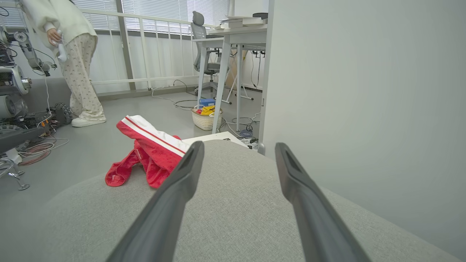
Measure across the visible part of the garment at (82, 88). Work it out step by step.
Real size ≈ 74.4 cm
Edges: (77, 36), (86, 120)
Size in pixels = sqrt((86 - 77)^2 + (120 - 36)^2) = 84 px
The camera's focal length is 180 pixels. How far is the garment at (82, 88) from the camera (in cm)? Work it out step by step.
Distance = focal length * real size / size in pixels = 180 * 74.4 / 84 = 159.4 cm
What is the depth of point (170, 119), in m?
1.831
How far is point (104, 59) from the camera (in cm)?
237.2
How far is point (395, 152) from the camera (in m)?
0.438
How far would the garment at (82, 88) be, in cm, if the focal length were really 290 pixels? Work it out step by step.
Distance = focal length * real size / size in pixels = 290 * 74.4 / 84 = 256.9 cm
